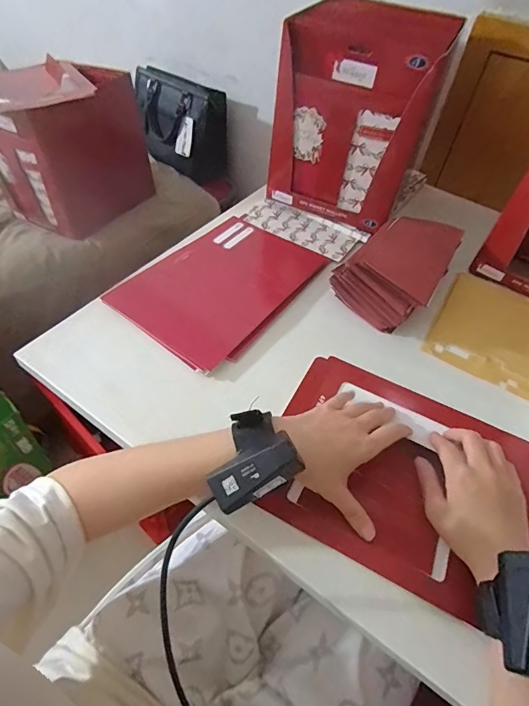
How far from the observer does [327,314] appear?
543mm

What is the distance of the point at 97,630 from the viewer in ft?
1.345

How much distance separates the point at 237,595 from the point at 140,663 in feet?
0.357

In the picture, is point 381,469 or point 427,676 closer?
point 427,676

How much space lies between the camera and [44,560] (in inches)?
12.02

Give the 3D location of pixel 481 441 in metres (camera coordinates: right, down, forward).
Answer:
(0.206, 0.083, 0.394)

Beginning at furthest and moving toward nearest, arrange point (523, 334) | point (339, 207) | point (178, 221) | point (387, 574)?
1. point (178, 221)
2. point (339, 207)
3. point (523, 334)
4. point (387, 574)

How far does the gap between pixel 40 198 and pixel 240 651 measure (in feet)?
2.574

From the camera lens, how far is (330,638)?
0.378 metres

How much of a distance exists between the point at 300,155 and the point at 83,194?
52.1 cm

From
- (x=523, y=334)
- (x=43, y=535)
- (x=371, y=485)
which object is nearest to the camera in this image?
(x=43, y=535)

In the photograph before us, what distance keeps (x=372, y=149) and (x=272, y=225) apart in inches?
7.22

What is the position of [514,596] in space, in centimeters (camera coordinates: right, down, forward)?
(16.3, 15.9, 27.4)

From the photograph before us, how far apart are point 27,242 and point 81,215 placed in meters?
0.163

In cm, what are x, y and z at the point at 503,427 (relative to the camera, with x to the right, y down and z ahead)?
(26.7, 8.3, 46.2)

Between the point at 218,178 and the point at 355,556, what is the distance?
38.53 inches

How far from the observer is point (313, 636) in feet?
1.272

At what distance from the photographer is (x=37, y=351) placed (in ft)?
1.565

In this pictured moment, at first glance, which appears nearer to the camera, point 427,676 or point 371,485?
point 427,676

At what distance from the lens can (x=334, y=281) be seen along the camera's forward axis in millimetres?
539

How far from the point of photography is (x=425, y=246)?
55.2 centimetres

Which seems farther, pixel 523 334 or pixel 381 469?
pixel 523 334

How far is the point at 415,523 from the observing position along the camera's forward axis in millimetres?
378
